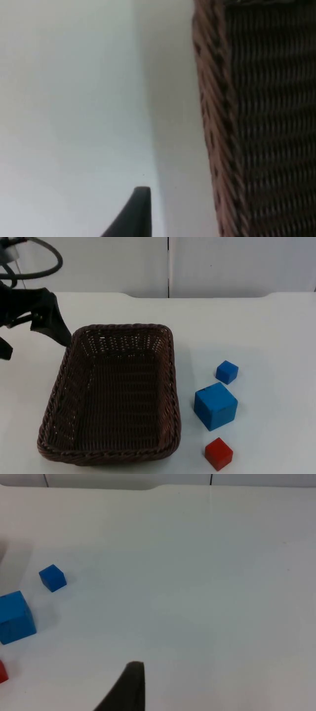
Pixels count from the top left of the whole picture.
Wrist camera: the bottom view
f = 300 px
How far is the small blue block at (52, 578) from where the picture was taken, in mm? 497
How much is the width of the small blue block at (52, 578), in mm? 41
